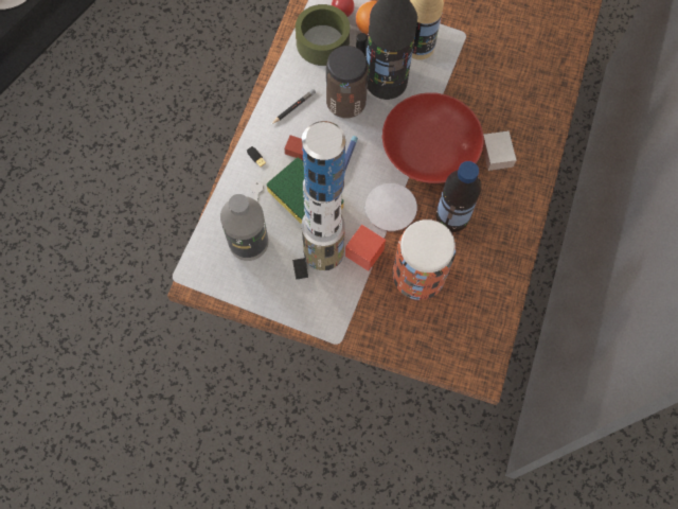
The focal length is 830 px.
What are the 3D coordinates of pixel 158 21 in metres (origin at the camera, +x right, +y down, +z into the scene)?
(-0.491, -0.632, 2.265)

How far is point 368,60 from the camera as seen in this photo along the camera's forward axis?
4.622 ft

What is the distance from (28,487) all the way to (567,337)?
120.4 centimetres

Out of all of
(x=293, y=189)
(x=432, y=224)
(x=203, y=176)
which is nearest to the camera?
(x=432, y=224)

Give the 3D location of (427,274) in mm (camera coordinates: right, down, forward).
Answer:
(131, 29, 1231)

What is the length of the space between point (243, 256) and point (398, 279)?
0.835ft

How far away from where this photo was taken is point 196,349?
1.951 m

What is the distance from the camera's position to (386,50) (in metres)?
1.336

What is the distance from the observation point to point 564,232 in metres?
2.061

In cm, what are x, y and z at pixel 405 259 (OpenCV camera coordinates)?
(9.8, 0.7, 122.9)

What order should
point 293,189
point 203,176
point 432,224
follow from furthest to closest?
point 203,176 > point 293,189 > point 432,224

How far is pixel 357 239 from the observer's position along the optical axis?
1.333 metres

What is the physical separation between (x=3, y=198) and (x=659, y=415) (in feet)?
5.436

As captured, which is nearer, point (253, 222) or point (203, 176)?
point (253, 222)

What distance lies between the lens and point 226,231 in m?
1.275

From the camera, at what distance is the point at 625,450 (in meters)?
1.878

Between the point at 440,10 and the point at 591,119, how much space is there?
0.925 metres

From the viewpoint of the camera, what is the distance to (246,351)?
195.0 cm

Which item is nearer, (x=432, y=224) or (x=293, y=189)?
(x=432, y=224)

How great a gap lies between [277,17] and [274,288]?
3.805 ft

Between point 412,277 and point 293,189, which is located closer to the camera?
point 412,277

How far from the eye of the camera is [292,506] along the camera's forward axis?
1.830 meters

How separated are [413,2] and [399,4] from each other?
0.134 metres
